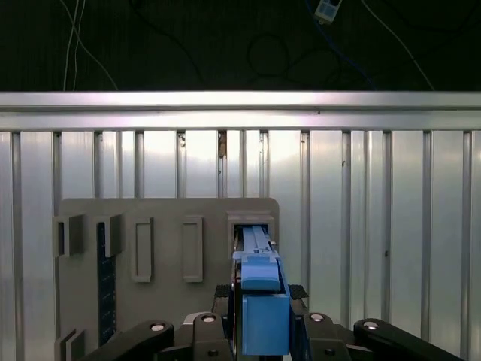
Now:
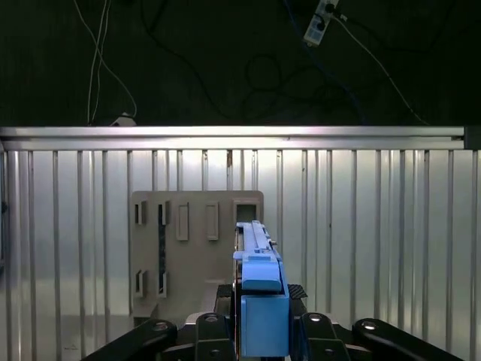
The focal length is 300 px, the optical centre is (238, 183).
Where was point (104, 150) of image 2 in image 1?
[14, 131]
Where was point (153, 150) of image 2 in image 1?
[96, 132]
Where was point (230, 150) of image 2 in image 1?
[223, 131]
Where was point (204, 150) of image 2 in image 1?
[179, 131]
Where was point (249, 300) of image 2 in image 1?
moved
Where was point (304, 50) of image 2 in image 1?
[316, 29]
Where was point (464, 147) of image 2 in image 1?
out of view
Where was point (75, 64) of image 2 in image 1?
[48, 45]
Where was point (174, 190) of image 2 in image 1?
[130, 197]
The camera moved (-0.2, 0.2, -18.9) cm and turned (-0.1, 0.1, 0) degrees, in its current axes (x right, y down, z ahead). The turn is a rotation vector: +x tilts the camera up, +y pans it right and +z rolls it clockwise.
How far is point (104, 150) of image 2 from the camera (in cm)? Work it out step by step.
Same point in image 1: (14, 131)
Lens distortion: small
With the camera's turn undone = (14, 131) rotated by (0.1, -0.1, 0) degrees = (13, 130)
Disparity in x = 13 - 104 = -91 px
Pixels from centre = 13 - 238 = -225 px
Depth = (focal length × move right - pixels from centre × move ahead) / disparity = (300 × (-0.2) - (-225) × (-18.9)) / (-91) = (-60 - 4252.5) / (-91) = -4312.5 / (-91) = 47.4 cm
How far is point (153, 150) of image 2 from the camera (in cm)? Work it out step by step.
Same point in image 1: (96, 132)
Lens distortion: small
With the camera's turn undone = (96, 132) rotated by (0.1, -0.1, 0) degrees = (95, 131)
Disparity in x = 95 - 153 = -58 px
Pixels from centre = 95 - 238 = -143 px
Depth = (focal length × move right - pixels from centre × move ahead) / disparity = (300 × (-0.2) - (-143) × (-18.9)) / (-58) = (-60 - 2702.7) / (-58) = -2762.7 / (-58) = 47.6 cm
